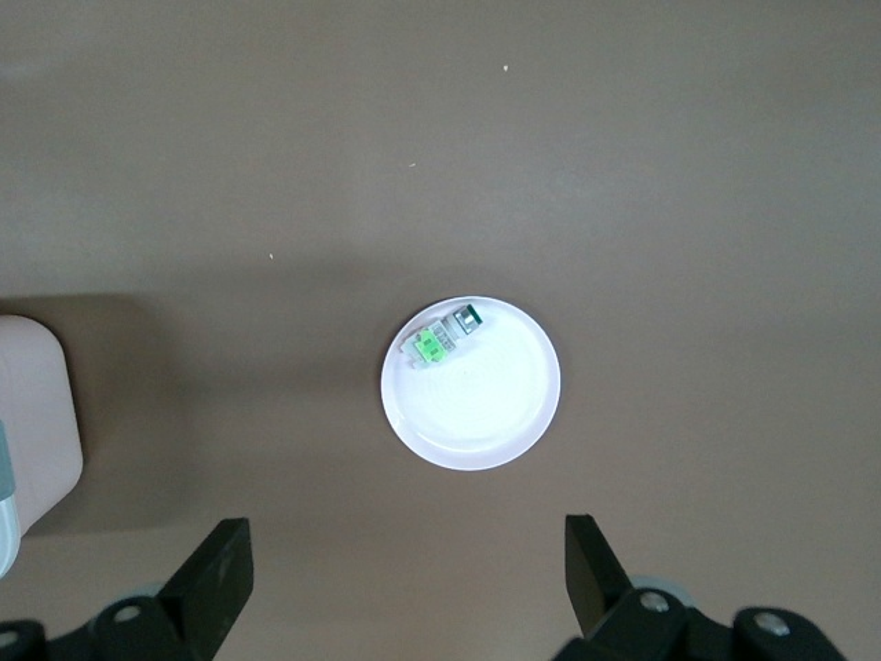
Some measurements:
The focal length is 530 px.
Projected onto the approach axis, the distance from the fingertips to the plate near x=472, y=412 comes to 15.7 inches.
The left-right offset of the plate near x=472, y=412 with respect to the end effector is 1.8 inches to the right.
